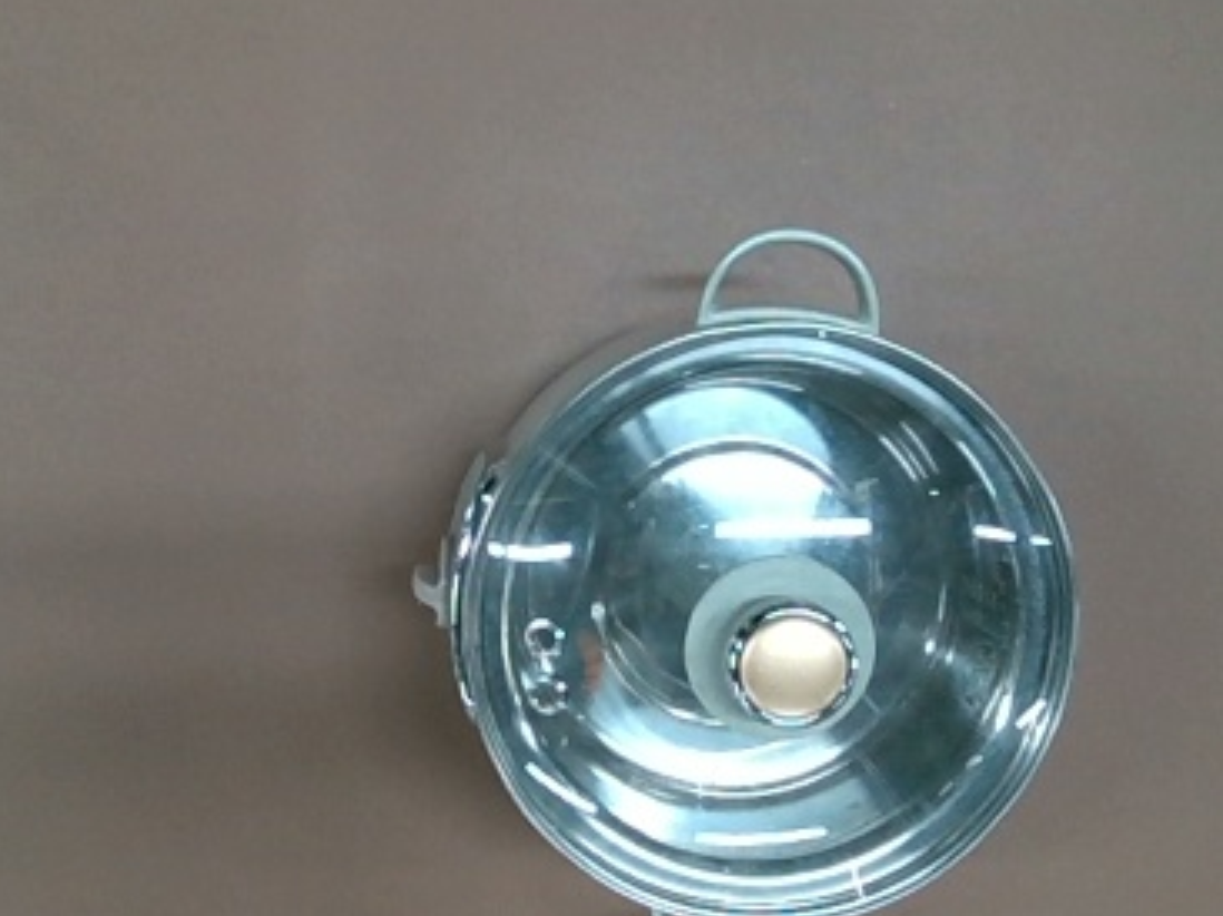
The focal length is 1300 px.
The true width of the lidded steel pot is 9.5 in.
